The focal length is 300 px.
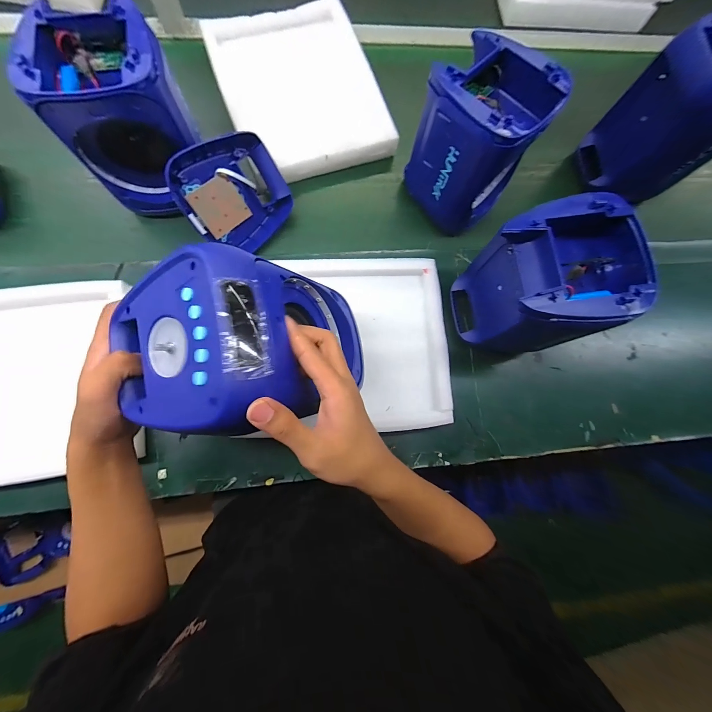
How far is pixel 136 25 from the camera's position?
394 millimetres

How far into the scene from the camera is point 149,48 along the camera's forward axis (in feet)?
1.280

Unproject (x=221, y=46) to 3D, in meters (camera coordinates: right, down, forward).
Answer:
(-0.271, -0.623, 0.611)

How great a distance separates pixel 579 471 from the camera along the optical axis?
1054 mm

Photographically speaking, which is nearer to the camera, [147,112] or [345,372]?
[345,372]

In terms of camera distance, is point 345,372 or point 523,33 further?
point 523,33

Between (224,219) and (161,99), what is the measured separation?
16.4 cm

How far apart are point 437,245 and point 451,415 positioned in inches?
13.77

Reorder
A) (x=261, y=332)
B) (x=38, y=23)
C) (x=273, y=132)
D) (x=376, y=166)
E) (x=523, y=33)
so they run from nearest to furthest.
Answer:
(x=261, y=332) → (x=38, y=23) → (x=273, y=132) → (x=376, y=166) → (x=523, y=33)

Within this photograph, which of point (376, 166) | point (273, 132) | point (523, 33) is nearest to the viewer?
point (273, 132)

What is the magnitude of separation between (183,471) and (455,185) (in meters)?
0.643

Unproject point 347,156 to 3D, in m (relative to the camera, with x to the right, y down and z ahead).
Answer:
(-0.017, -0.395, 0.602)

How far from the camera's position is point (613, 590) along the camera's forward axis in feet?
3.717

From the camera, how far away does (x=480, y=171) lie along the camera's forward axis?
46.9 centimetres

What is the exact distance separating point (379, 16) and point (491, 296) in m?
0.786

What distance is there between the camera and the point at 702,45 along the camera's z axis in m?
0.463

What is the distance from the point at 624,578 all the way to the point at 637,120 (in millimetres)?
1398

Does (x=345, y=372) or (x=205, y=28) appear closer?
(x=345, y=372)

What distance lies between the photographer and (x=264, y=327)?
25.1 centimetres

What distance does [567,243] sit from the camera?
0.470 metres

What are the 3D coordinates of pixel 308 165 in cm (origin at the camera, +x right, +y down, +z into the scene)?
(-9.2, -36.7, 58.7)

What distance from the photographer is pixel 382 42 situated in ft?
2.253

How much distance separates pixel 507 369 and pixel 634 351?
0.289 meters
